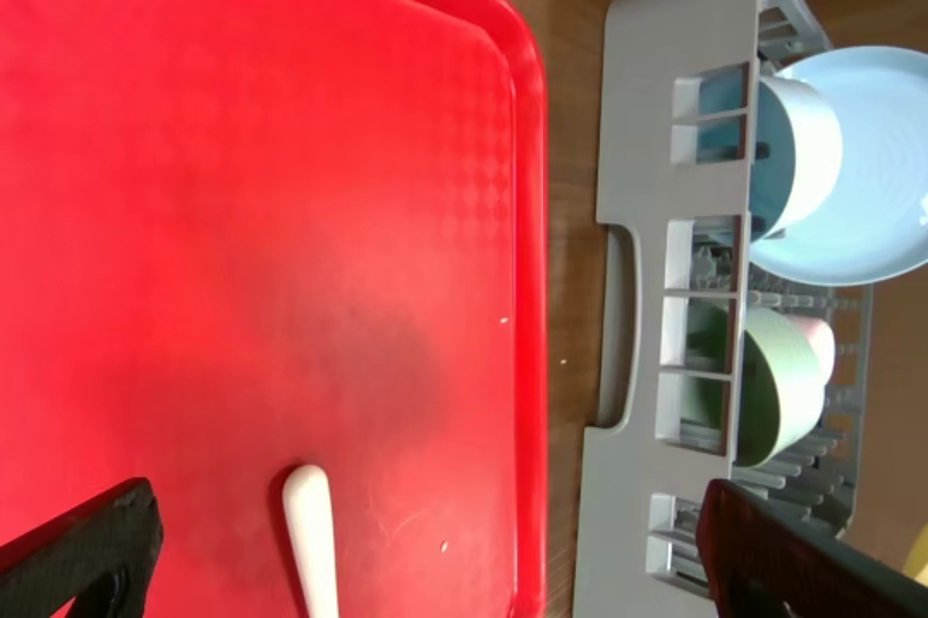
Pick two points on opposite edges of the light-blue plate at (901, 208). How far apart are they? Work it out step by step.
Real span ≈ 17.6 cm
Edge pixels: (858, 284), (895, 48)
Span in the image = sqrt((895 - 858)^2 + (284 - 48)^2) = 239 px
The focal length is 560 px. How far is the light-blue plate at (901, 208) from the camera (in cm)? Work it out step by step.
Distance = focal length * real span / span in the image = 560 * 17.6 / 239 = 41.2 cm
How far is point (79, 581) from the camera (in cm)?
7.5
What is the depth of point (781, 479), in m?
0.470
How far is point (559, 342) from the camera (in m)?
0.390
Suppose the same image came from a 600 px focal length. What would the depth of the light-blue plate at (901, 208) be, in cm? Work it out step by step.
Distance = focal length * real span / span in the image = 600 * 17.6 / 239 = 44.2 cm
